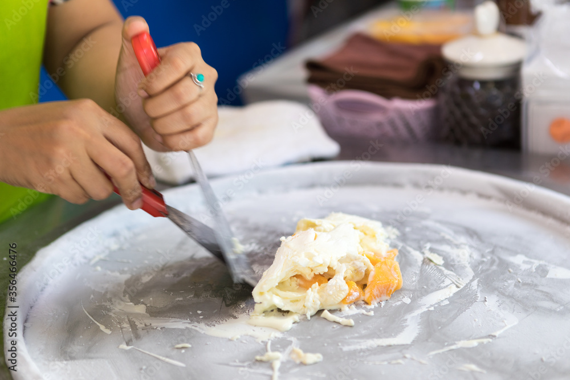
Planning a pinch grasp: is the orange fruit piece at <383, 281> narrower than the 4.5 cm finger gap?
Yes
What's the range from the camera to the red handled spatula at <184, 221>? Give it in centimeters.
65
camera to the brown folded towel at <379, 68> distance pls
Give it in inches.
38
